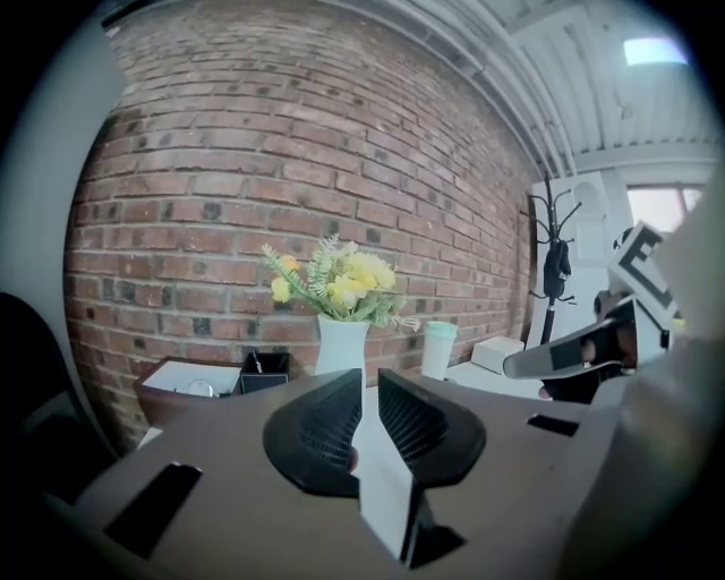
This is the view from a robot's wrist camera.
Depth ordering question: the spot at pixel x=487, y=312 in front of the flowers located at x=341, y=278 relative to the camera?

no

